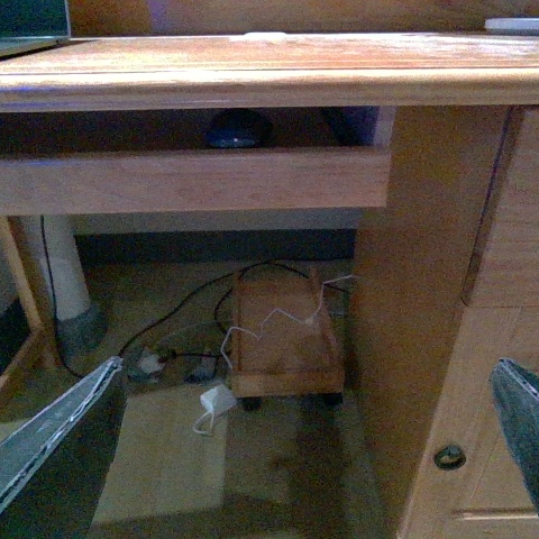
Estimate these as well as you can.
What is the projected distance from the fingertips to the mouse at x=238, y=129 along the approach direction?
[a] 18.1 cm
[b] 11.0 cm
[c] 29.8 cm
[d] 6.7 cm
c
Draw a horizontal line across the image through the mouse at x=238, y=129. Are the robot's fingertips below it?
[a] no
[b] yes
b
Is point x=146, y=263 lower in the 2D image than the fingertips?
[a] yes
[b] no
b
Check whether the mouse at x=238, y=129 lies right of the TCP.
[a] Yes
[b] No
b
